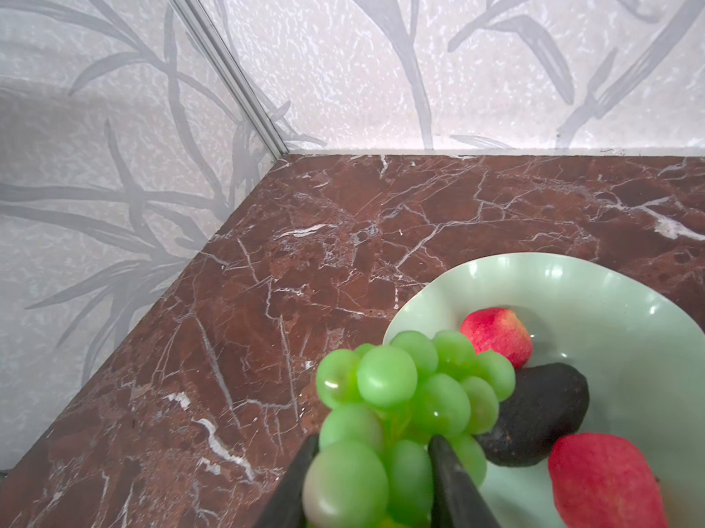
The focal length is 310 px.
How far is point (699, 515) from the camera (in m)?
0.16
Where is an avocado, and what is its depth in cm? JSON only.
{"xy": [544, 408], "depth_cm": 20.4}
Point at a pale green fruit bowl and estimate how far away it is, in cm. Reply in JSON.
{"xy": [668, 399], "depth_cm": 19.8}
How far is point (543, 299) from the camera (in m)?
0.26
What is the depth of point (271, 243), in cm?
52.4
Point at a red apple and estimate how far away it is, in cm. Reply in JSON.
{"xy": [605, 485], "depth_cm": 16.4}
